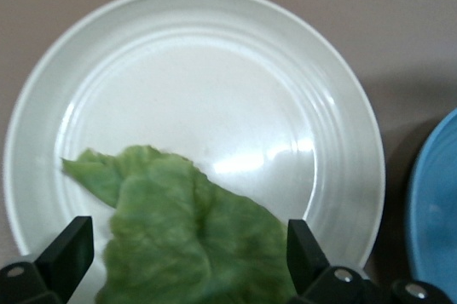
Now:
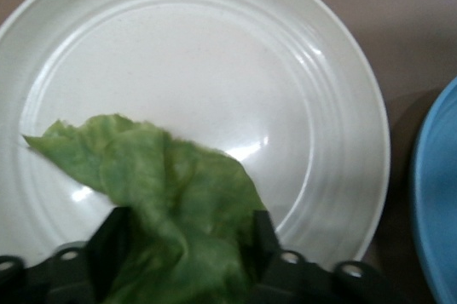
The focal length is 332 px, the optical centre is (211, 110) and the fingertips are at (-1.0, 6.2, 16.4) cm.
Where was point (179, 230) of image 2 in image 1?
[204, 249]
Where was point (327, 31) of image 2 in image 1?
[335, 71]
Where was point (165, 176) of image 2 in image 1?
[194, 202]
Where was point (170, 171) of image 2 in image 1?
[194, 196]
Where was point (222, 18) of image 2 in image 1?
[240, 53]
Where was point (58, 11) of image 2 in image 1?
[94, 40]
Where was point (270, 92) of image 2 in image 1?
[280, 123]
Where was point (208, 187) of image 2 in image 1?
[228, 212]
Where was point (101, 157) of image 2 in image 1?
[134, 183]
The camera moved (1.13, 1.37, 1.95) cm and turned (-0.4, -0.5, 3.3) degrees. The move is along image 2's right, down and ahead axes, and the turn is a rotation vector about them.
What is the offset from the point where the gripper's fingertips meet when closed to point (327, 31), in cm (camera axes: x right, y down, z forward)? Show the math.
Match in image 1: (335, 71)
Lens distortion: small
Without the rotation = (335, 71) rotated by (0.4, 0.5, -3.3) degrees = (336, 61)
Shift in y = 61 - 31 = 30 px
Pixels from centre = 61 - 110 = -49 px
Depth = (focal length * move down - pixels from centre * move ahead) / shift = (332 * 1.37 - (-49) * 1.95) / 30 = (454.84 - (-95.55)) / 30 = 550.39 / 30 = 18.3 cm
Right of the camera = (x - centre x) * depth / focal length = (327 - 211) * 18.3 / 332 = 6.4 cm
Down from the camera = (y - centre y) * depth / focal length = (31 - 110) * 18.3 / 332 = -4.4 cm
Offset = (right, down, depth) - fingertips = (6.4, -4.4, 18.3) - (-1.0, 6.2, 16.4) = (7.4, -10.6, 1.9) cm
If I closed now, would that point be between the fingertips? no
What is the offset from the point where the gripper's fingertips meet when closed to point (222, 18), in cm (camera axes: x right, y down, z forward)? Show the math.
Match in image 1: (240, 53)
Lens distortion: small
Without the rotation = (240, 53) rotated by (0.4, 0.5, -3.3) degrees = (240, 49)
Shift in y = 49 - 18 = 31 px
Pixels from centre = 49 - 110 = -61 px
Depth = (focal length * move down - pixels from centre * move ahead) / shift = (332 * 1.37 - (-61) * 1.95) / 31 = (454.84 - (-118.95)) / 31 = 573.79 / 31 = 18.5 cm
Right of the camera = (x - centre x) * depth / focal length = (222 - 211) * 18.5 / 332 = 0.6 cm
Down from the camera = (y - centre y) * depth / focal length = (18 - 110) * 18.5 / 332 = -5.1 cm
Offset = (right, down, depth) - fingertips = (0.6, -5.1, 18.5) - (-1.0, 6.2, 16.4) = (1.6, -11.3, 2.1) cm
If I closed now, would that point be between the fingertips? no
